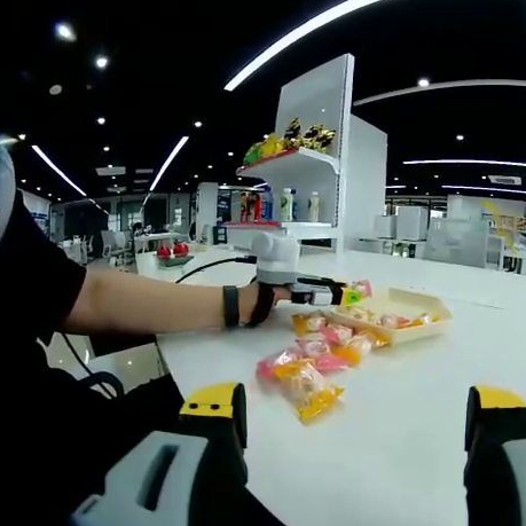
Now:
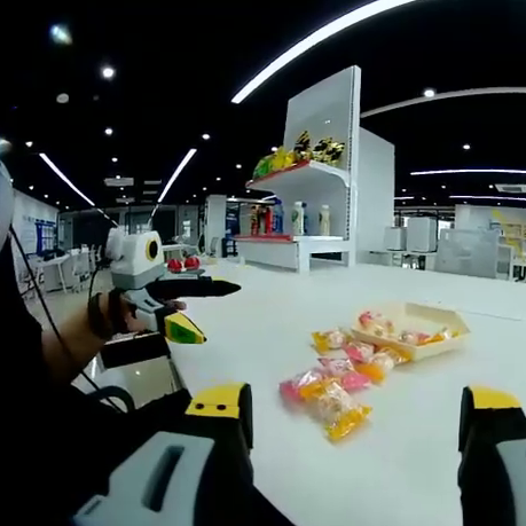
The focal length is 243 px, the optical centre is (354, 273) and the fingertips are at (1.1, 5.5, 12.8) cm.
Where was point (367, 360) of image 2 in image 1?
[344, 342]
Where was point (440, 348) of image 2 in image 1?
[420, 333]
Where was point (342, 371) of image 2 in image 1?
[317, 352]
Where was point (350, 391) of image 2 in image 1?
[323, 372]
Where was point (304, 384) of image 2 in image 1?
[278, 364]
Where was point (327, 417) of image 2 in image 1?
[298, 397]
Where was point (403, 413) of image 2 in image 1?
[378, 395]
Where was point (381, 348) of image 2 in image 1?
[359, 331]
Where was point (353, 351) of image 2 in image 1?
[330, 332]
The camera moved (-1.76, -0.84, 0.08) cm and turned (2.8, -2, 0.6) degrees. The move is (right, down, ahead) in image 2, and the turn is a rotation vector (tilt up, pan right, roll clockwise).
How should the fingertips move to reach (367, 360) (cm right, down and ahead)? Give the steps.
Same point in image 1: (344, 342)
Lens distortion: small
Corrected for the turn = (344, 342) rotated by (-2.8, 2, -0.6) degrees = (353, 355)
Parallax in x = 353 - 367 = -14 px
Pixels from centre = 353 - 354 = -1 px
Depth = (focal length * move right - pixels from centre * move ahead) / parallax = (243 * (-1.76) - (-1) * 0.08) / (-14) = (-427.68 - (-0.08)) / (-14) = -427.6 / (-14) = 30.5 cm
Right of the camera ~ 1.7 cm
Down from the camera ~ 11.5 cm
From the fingertips = (right, down, depth) - fingertips = (1.7, 11.5, 30.5) - (1.1, 5.5, 12.8) = (0.6, 6.0, 17.7) cm
Between the fingers? no
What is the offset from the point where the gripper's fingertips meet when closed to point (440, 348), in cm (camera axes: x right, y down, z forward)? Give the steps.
Same point in image 1: (420, 333)
Lens distortion: small
Corrected for the turn = (420, 333) rotated by (-2.8, 2, -0.6) degrees = (431, 346)
Parallax in x = 431 - 440 = -9 px, too small to triangulate
Estimated depth ~ 32.5 cm
Right of the camera ~ 12.6 cm
Down from the camera ~ 11.0 cm
From the fingertips = (right, down, depth) - fingertips = (12.6, 11.0, 32.5) - (1.1, 5.5, 12.8) = (11.5, 5.5, 19.7) cm
Between the fingers? no
